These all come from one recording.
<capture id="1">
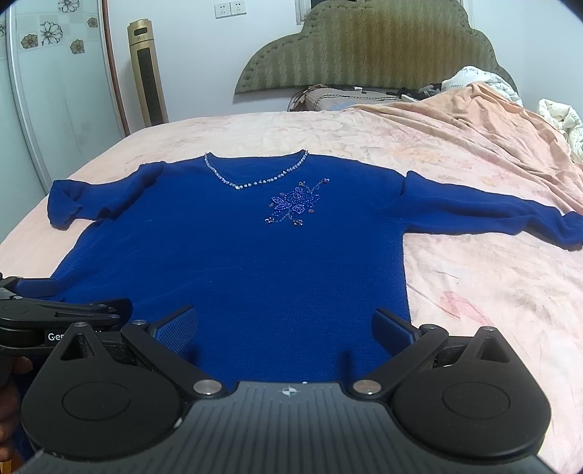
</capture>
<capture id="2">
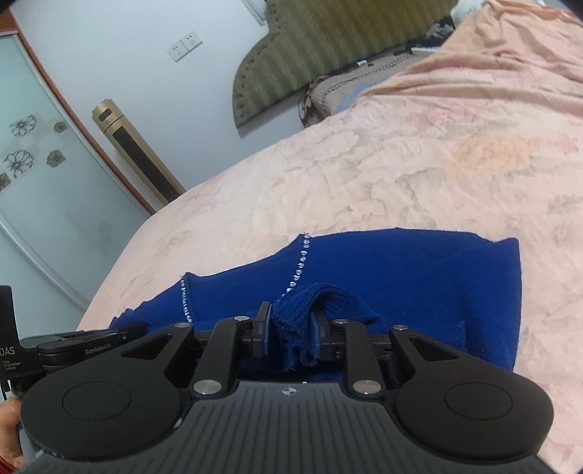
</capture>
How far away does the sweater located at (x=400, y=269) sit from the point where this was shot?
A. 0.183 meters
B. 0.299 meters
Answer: A
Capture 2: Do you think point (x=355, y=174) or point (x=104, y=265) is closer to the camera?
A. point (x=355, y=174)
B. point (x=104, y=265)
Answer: A
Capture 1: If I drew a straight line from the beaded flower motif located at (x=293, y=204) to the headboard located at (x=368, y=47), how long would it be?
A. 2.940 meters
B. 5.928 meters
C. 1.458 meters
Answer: C
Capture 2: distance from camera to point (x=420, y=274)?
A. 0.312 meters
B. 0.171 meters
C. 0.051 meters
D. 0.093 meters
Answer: B
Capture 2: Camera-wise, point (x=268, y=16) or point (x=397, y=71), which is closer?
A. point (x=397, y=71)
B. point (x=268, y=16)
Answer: A
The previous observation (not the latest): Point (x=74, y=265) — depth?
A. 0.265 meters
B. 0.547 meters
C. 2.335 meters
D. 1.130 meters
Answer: A
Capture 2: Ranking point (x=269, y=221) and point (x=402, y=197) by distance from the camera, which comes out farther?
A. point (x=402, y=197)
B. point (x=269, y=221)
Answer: B
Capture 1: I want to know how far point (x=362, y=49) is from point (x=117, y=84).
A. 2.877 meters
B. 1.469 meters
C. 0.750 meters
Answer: B
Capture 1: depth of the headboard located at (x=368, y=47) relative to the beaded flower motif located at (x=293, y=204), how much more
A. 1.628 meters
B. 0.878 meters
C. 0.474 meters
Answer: B
